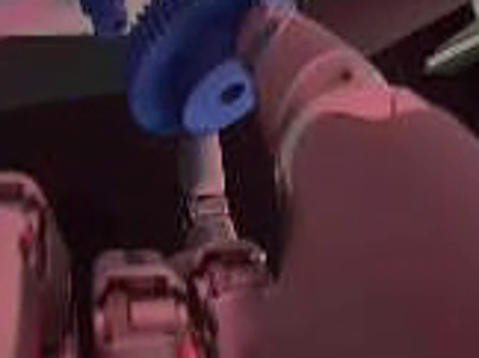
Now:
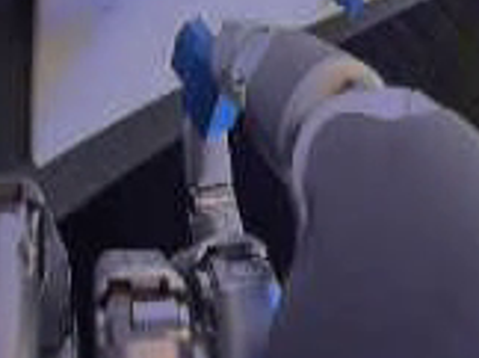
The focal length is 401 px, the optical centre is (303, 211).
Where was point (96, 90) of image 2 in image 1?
out of view
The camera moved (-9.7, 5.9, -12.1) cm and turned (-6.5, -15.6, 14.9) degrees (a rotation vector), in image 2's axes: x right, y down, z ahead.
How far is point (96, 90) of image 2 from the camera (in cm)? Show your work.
In image 1: out of view, so can't triangulate
Depth ≈ 15.9 cm
